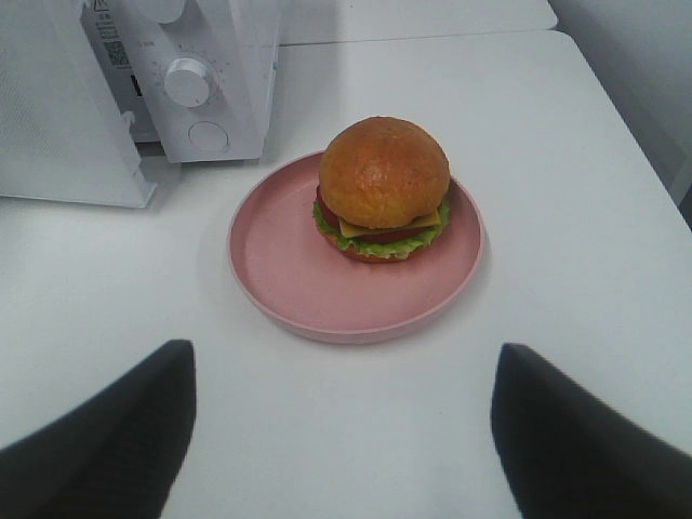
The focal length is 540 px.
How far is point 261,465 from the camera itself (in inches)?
13.83

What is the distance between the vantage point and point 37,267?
1.594 feet

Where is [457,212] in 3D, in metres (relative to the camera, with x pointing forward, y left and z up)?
(0.451, -0.093, 0.022)

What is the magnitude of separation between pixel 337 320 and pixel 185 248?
0.541 feet

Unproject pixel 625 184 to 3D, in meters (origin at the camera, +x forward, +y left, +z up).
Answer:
(0.489, -0.250, 0.049)

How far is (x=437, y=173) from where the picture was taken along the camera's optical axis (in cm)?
39.8

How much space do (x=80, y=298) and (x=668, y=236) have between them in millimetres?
490

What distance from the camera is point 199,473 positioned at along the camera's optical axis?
1.156 feet

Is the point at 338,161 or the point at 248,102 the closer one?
the point at 338,161

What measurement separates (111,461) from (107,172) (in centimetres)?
45.4

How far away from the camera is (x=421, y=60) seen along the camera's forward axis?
2.148ft

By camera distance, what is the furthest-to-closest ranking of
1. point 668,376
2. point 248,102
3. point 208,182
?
point 208,182, point 248,102, point 668,376

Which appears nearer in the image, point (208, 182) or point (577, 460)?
point (577, 460)

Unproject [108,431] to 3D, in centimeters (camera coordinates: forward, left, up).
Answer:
(8.4, 3.7, -3.0)

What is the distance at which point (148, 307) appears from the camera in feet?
1.460

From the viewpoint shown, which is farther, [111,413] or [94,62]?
[94,62]

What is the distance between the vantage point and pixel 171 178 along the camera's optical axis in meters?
0.550

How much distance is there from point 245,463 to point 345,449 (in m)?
0.065

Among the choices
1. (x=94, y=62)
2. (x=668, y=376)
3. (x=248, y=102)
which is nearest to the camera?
(x=668, y=376)

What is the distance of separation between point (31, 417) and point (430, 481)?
0.283m

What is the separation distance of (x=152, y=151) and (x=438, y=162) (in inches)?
12.60

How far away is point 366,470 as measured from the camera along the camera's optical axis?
1.125 ft

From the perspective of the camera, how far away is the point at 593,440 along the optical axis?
0.274 ft
